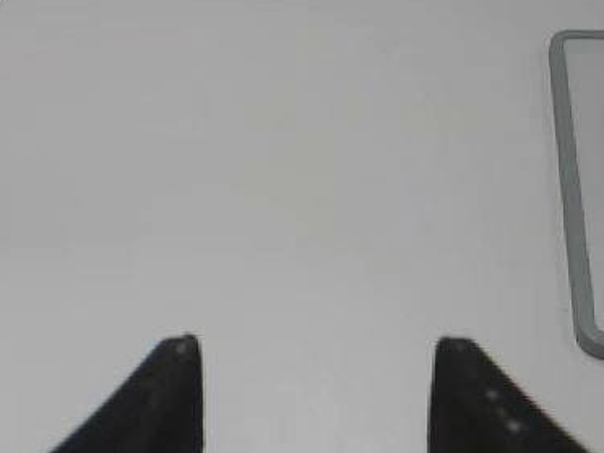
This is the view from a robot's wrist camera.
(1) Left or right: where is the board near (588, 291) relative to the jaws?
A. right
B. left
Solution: A
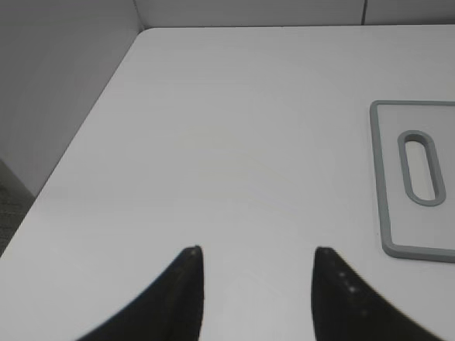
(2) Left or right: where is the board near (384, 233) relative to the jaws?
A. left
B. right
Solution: B
